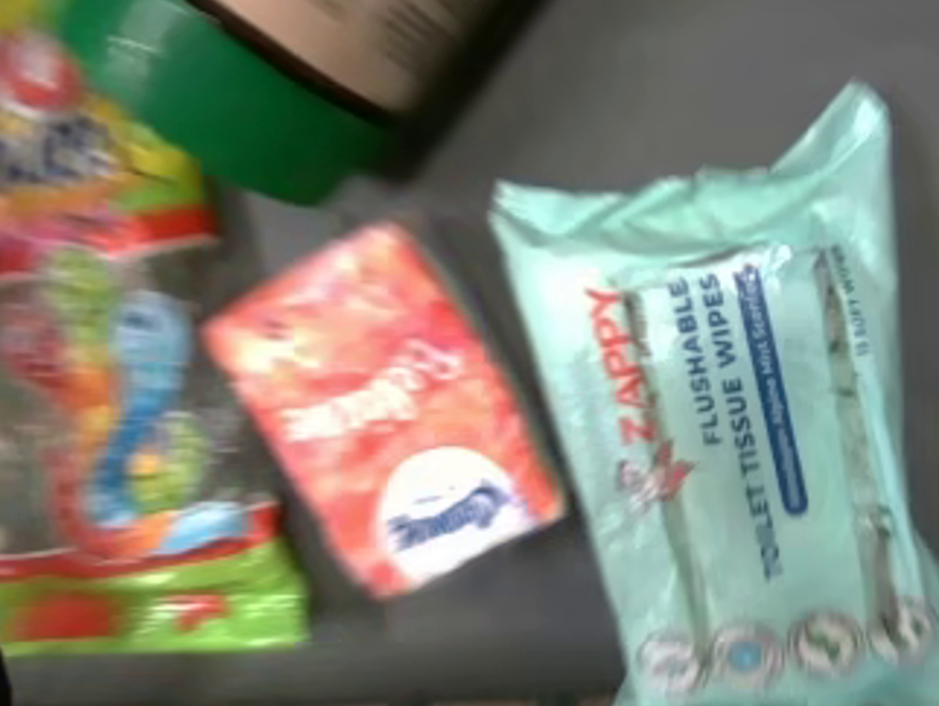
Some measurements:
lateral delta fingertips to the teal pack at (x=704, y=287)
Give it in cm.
4.4 cm to the right.
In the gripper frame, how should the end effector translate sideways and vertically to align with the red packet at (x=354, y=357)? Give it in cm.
2.7 cm to the left; 2.3 cm down.
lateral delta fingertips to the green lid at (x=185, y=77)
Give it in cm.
5.0 cm to the left.
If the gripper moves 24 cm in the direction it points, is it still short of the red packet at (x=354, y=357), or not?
No.
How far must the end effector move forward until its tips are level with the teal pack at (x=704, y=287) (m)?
0.100 m.
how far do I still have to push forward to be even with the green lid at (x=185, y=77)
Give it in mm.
91 mm.
